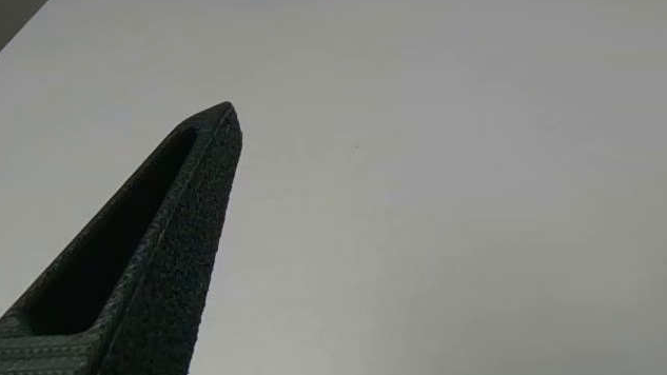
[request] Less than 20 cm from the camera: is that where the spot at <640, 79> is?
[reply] No.
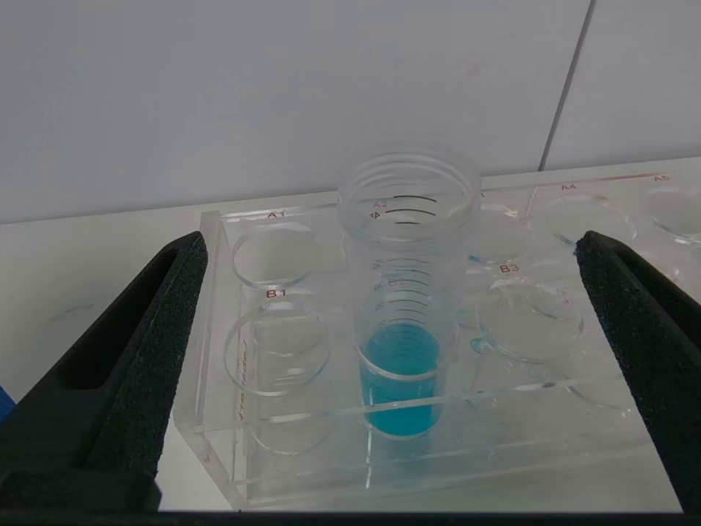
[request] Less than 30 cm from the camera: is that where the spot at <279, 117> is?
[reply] Yes.
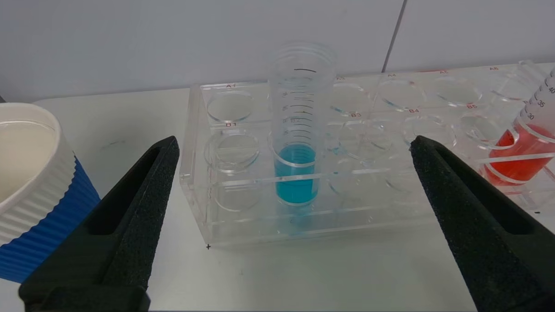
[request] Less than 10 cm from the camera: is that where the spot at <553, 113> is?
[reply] No.
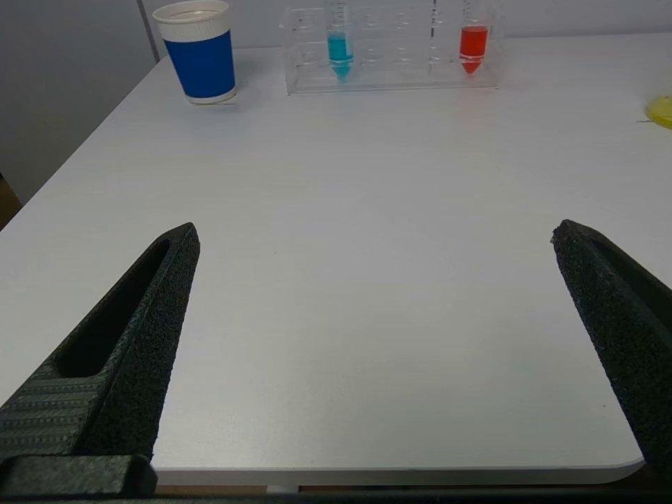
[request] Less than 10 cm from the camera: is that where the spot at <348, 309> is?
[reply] No.
